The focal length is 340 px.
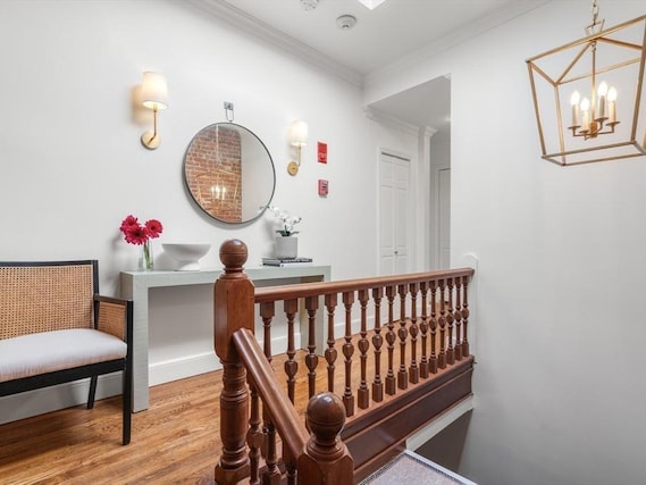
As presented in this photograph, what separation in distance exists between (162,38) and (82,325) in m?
1.97

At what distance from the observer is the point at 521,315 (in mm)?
2652

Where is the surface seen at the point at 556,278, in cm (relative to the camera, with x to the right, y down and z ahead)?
(166, 26, 249)

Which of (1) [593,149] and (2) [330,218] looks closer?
(1) [593,149]

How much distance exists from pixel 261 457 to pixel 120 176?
185 centimetres

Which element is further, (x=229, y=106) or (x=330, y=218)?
(x=330, y=218)

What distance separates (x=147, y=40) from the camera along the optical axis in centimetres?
226

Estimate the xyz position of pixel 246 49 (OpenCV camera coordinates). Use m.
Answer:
(-0.64, -1.61, 2.80)

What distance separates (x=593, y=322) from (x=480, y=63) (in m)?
2.16

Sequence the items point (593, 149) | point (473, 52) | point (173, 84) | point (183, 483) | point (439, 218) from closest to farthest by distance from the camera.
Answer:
point (183, 483) < point (593, 149) < point (173, 84) < point (473, 52) < point (439, 218)

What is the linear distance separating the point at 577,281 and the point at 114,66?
3.39m

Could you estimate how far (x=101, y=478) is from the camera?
1354 mm

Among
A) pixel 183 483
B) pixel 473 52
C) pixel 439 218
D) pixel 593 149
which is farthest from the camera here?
pixel 439 218

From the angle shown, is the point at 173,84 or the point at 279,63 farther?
the point at 279,63

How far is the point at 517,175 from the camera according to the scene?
2.68m

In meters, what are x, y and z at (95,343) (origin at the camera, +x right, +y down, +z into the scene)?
(-1.08, 0.48, 1.56)

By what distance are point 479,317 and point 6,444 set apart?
3.10m

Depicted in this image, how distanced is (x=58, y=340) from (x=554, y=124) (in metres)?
3.33

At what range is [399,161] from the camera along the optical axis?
436 cm

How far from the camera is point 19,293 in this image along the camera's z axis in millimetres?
1707

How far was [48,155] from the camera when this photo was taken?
6.20 feet

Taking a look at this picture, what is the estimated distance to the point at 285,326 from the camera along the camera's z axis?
10.1 ft

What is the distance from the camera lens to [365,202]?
3868mm
